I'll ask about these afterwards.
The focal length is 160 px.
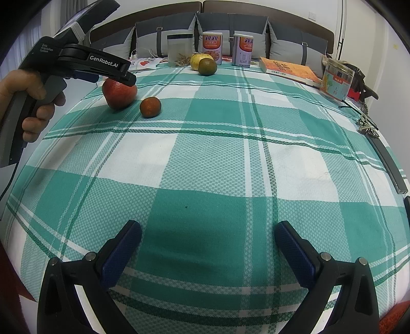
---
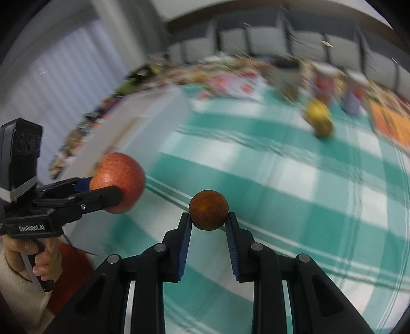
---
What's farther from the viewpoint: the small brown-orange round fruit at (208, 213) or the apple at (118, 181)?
apple
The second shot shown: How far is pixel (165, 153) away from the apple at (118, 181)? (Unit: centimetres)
26.2
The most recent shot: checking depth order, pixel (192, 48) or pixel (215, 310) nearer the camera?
pixel (215, 310)
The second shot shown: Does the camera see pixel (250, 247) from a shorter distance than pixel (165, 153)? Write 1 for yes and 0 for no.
1
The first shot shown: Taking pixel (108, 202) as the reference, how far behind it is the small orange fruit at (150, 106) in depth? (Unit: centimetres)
7.1
